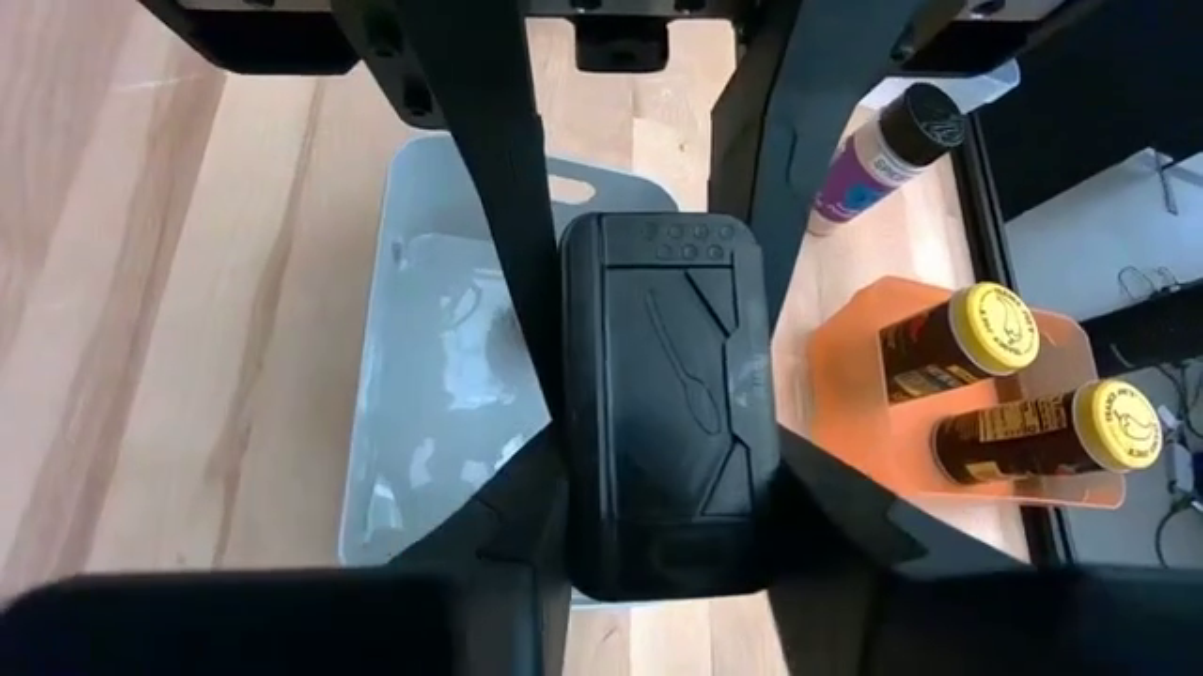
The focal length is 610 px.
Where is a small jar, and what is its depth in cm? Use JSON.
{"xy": [1083, 430], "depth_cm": 32.4}
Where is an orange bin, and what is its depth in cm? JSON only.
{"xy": [871, 432], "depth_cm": 33.2}
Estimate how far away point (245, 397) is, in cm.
27.6
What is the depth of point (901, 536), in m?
0.066
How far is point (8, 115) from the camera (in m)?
0.277
